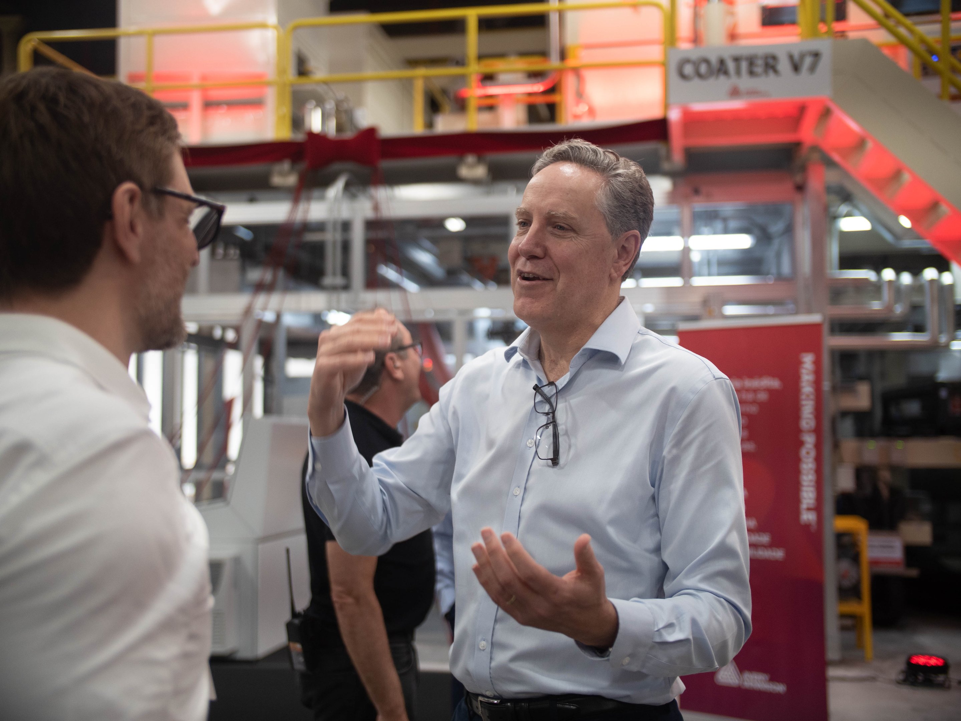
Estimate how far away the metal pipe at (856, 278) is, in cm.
538.3
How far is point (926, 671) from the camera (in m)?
4.74
